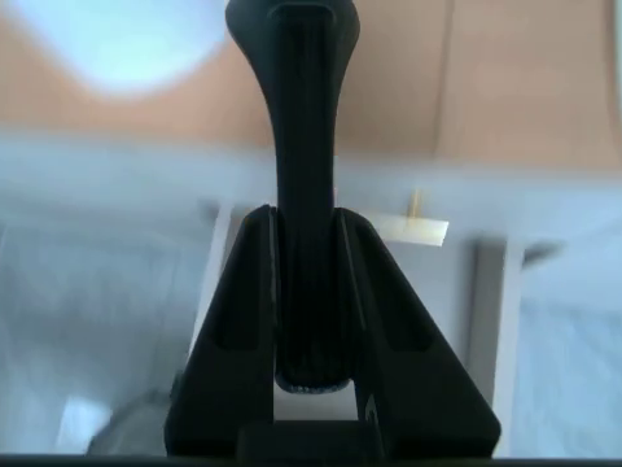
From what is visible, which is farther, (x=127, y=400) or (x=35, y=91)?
(x=127, y=400)

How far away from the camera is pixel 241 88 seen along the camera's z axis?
286 millimetres

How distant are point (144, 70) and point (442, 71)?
0.202 meters

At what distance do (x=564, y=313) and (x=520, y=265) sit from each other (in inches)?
21.89

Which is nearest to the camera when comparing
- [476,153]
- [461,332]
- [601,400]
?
[476,153]

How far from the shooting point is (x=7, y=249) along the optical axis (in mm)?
1184

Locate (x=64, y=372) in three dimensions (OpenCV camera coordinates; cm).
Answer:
(-67.3, 38.0, 109.3)

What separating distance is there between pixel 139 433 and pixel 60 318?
39.7 cm

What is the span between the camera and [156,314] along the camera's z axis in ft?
3.605

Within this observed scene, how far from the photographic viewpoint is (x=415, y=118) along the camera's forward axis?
0.888ft

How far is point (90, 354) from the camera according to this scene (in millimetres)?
1097

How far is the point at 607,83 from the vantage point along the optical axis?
0.260 meters

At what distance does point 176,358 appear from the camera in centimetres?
106.3

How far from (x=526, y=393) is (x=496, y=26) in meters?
0.881

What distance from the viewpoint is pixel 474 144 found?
265 mm

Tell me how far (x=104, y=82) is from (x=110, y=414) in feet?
3.344

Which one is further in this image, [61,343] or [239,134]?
[61,343]

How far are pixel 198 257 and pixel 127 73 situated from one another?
2.804 feet

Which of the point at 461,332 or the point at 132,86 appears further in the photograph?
the point at 461,332

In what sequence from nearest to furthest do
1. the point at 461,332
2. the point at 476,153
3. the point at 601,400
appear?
the point at 476,153
the point at 461,332
the point at 601,400

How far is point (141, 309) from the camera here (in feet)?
3.637

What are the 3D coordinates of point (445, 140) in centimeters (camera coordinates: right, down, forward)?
(8.1, -5.7, 26.7)

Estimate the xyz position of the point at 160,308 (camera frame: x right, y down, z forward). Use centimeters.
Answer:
(-40.5, 20.0, 110.2)
